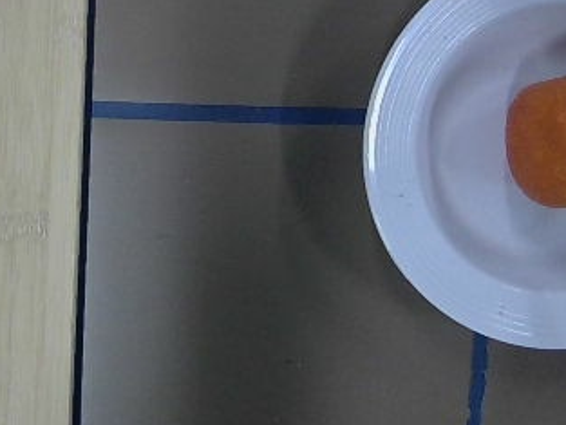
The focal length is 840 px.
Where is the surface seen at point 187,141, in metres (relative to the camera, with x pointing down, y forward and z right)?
(-0.041, 0.480, -0.055)

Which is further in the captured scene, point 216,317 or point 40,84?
point 216,317

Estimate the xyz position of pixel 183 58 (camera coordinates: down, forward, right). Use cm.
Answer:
(-8.8, 47.2, -5.7)

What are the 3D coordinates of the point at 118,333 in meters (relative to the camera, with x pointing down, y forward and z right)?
(0.071, 0.491, -0.097)

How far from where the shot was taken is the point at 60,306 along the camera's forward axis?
0.470 meters

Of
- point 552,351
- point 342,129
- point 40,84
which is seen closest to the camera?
point 40,84

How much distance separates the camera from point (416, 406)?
52.2 centimetres

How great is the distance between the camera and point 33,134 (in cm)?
45.3

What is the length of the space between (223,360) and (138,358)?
0.165 feet

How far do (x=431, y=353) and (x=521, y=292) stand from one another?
2.56 inches

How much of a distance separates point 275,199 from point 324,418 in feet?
0.443

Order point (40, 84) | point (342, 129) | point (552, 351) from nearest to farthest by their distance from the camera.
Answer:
point (40, 84)
point (342, 129)
point (552, 351)

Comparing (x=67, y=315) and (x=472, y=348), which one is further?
(x=472, y=348)

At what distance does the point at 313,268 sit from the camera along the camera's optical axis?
50.1cm

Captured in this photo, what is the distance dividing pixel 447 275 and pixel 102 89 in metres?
0.221

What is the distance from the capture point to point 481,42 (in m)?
0.472

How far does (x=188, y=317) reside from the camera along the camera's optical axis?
49.5 centimetres

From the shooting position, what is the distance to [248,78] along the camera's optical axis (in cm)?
47.9

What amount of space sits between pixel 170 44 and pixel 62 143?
84 millimetres

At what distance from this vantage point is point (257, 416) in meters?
0.509

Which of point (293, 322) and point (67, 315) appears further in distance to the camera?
point (293, 322)

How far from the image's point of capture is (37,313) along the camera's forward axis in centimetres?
46.8

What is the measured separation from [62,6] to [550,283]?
0.317m
